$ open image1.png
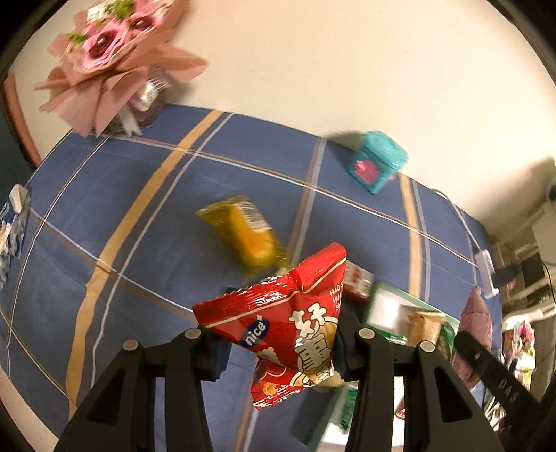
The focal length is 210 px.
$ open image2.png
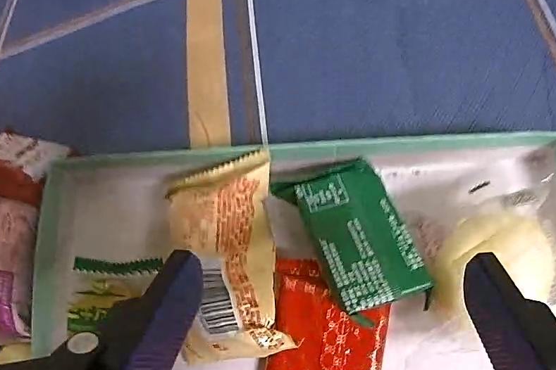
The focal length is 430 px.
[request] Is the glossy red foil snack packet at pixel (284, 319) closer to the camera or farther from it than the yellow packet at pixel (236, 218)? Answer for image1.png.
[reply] Closer.
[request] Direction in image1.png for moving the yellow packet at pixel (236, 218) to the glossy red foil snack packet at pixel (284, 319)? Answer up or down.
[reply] Down.
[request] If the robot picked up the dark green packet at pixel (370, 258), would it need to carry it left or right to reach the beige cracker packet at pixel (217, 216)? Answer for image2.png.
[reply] Left.
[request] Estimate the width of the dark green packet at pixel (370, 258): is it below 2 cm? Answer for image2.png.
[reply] No.
